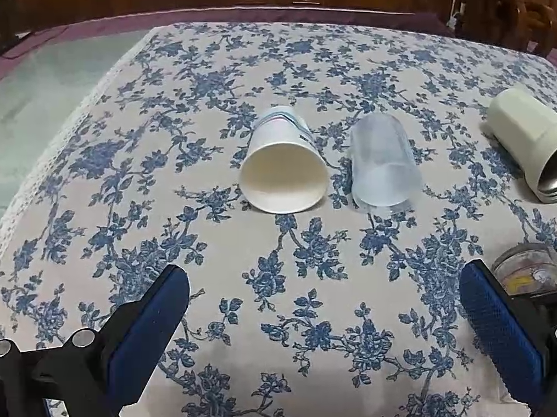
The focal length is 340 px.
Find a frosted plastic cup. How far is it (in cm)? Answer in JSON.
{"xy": [382, 162], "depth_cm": 26.2}
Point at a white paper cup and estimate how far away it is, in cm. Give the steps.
Location: (285, 169)
Edge pixels: (239, 185), (315, 145)
Apparent size = √((315 - 239)² + (185 - 145)²) = 86 px
Actual size ≈ 6.8 cm
Depth = focal length × actual size / apparent size = 340 × 6.8 / 86 = 26.9 cm
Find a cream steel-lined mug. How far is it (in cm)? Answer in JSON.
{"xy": [543, 143], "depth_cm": 28.8}
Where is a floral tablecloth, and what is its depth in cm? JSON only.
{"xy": [271, 346], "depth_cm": 19.6}
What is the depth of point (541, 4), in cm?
77.8
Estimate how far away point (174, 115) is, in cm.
38.1
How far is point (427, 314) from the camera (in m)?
0.221
